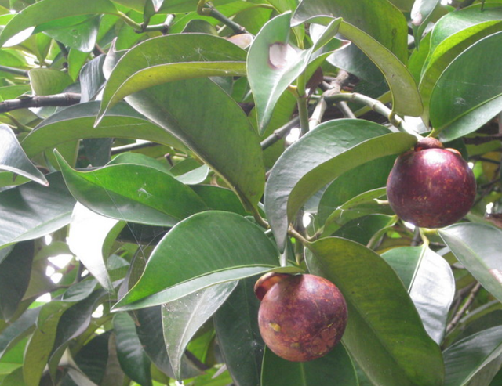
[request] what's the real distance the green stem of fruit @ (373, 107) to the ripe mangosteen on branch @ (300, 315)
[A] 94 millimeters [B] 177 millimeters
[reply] [B] 177 millimeters
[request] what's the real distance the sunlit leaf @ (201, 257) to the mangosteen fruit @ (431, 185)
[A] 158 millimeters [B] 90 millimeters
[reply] [A] 158 millimeters
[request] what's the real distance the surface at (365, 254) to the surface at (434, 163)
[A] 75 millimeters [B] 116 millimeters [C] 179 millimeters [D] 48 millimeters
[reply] [A] 75 millimeters
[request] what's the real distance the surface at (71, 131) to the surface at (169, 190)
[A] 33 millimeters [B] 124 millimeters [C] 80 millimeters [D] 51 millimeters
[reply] [B] 124 millimeters
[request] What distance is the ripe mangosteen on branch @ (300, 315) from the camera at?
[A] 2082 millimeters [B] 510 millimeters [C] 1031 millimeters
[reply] [B] 510 millimeters
